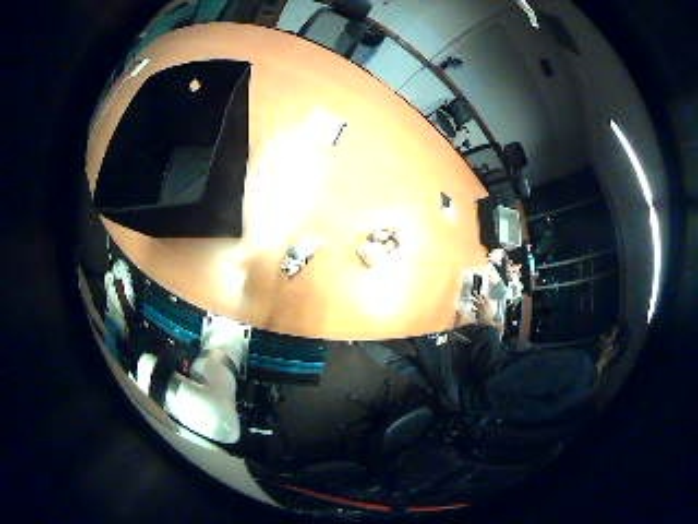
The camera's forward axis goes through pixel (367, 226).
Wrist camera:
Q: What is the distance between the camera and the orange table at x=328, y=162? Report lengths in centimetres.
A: About 55.7 cm.
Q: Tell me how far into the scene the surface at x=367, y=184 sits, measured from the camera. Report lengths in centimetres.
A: About 63.3 cm.
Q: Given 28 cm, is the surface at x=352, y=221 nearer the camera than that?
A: No.
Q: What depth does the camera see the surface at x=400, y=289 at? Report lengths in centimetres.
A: About 60.1 cm.
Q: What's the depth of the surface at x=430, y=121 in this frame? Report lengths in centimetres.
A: About 250.1 cm.
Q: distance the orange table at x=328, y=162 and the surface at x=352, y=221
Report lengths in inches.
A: About 9.1 in.
